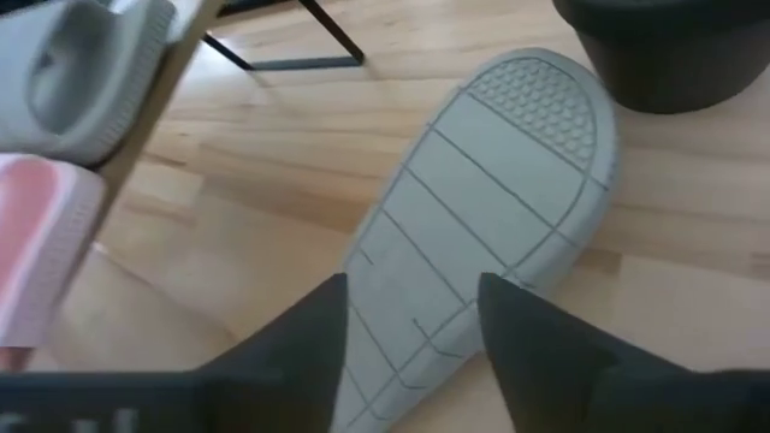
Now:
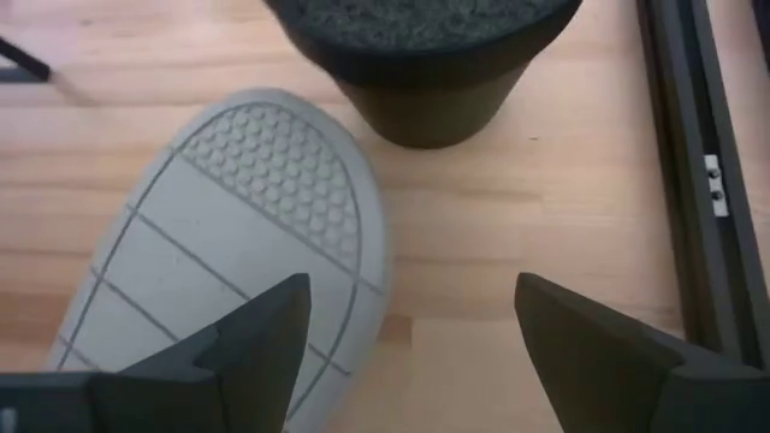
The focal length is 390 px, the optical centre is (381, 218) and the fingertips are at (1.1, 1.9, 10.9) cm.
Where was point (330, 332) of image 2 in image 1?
[560, 211]
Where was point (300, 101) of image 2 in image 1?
[556, 55]
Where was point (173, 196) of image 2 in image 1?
[458, 118]
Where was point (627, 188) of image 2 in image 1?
out of view
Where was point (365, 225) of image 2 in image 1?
[599, 140]
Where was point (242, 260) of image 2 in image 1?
[501, 160]
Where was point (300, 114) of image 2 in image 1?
[555, 64]
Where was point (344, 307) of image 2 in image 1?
[574, 195]
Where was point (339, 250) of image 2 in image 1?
[576, 156]
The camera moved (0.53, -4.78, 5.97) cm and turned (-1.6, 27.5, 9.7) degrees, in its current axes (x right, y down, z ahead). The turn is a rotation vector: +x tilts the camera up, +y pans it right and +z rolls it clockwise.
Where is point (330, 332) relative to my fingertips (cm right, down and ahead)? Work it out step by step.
Match in image 1: (560, 211)
Lens distortion: small
With the camera's turn undone = (560, 211) rotated by (1.6, -27.5, -9.7) degrees = (358, 189)
Shift in y = 189 - 332 = -143 px
Pixels from centre = 189 - 218 = -29 px
Depth = (focal length * move down - pixels from centre * move ahead) / shift = (390 * (-4.78) - (-29) * 5.97) / (-143) = (-1864.2 - (-173.13)) / (-143) = -1691.07 / (-143) = 11.8 cm
Right of the camera = (x - centre x) * depth / focal length = (330 - 381) * 11.8 / 390 = -1.5 cm
Down from the camera = (y - centre y) * depth / focal length = (332 - 218) * 11.8 / 390 = 3.4 cm
Offset = (right, down, depth) - fingertips = (-1.5, 3.4, 11.8) - (1.1, 1.9, 10.9) = (-2.6, 1.5, 0.9) cm
Would closing now pinch that exact spot? no
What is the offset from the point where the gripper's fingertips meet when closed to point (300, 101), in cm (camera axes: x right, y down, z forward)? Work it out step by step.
Match in image 1: (556, 55)
Lens distortion: small
With the camera's turn undone = (556, 55) rotated by (1.6, -27.5, -9.7) degrees = (332, 44)
Shift in y = 44 - 101 = -57 px
Pixels from centre = 44 - 218 = -174 px
Depth = (focal length * move down - pixels from centre * move ahead) / shift = (390 * (-4.78) - (-174) * 5.97) / (-57) = (-1864.2 - (-1038.78)) / (-57) = -825.42 / (-57) = 14.5 cm
Right of the camera = (x - centre x) * depth / focal length = (300 - 381) * 14.5 / 390 = -3.0 cm
Down from the camera = (y - centre y) * depth / focal length = (101 - 218) * 14.5 / 390 = -4.3 cm
Offset = (right, down, depth) - fingertips = (-3.0, -4.3, 14.5) - (1.1, 1.9, 10.9) = (-4.1, -6.2, 3.6) cm
Would closing now pinch that exact spot? no
